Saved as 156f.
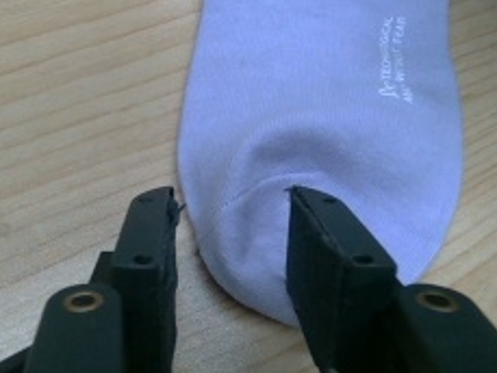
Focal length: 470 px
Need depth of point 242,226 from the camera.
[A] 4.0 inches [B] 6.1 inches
A
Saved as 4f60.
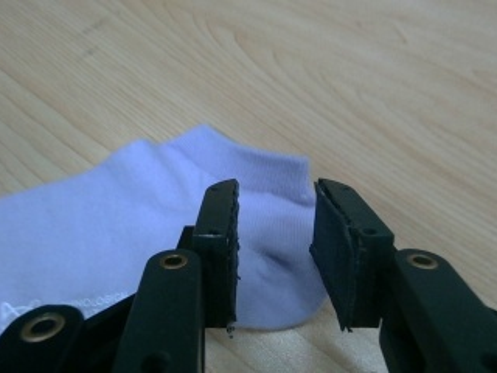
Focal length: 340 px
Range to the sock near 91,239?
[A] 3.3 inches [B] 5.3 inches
B
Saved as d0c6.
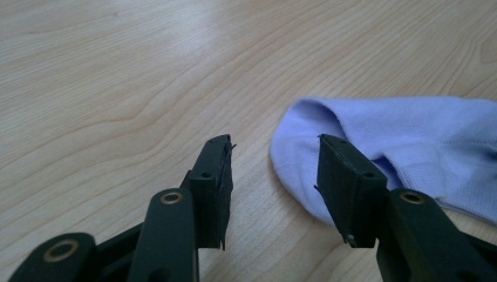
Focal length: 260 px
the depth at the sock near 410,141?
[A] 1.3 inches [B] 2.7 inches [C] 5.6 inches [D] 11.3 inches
C
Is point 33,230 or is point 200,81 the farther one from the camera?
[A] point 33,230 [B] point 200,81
B
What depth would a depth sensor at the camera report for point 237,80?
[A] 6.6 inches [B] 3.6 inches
A
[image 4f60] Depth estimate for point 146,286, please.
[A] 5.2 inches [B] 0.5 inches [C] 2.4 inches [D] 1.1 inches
C
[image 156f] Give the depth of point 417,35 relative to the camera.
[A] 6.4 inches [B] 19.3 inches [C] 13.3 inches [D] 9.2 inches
A
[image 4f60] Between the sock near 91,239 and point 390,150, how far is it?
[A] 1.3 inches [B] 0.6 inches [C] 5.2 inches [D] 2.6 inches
C
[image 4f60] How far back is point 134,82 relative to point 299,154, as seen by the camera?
1.3 inches
